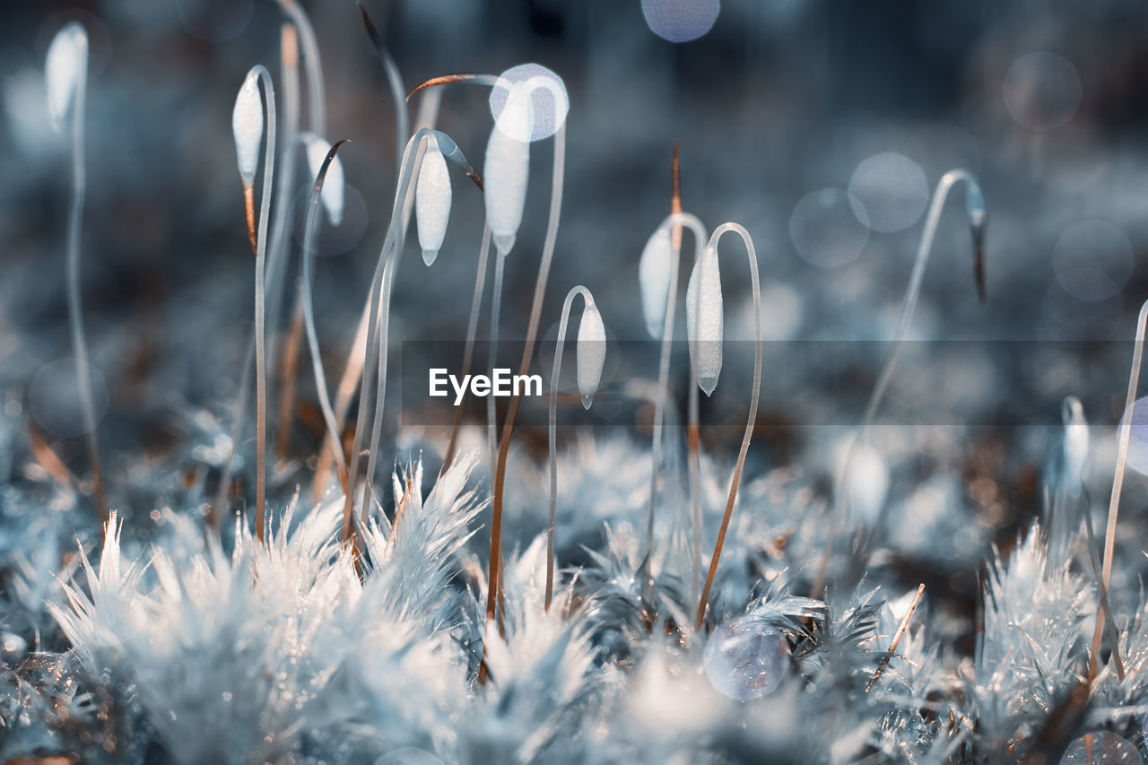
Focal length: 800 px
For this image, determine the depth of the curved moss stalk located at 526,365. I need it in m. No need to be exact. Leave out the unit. 0.02
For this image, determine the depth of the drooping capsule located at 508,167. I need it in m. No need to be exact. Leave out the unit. 0.02
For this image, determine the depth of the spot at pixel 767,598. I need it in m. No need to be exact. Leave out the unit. 0.02
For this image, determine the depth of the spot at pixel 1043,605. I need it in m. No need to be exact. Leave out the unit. 0.02
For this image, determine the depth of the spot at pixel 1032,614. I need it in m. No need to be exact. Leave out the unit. 0.02
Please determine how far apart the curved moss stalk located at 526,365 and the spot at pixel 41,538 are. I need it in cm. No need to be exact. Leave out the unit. 2
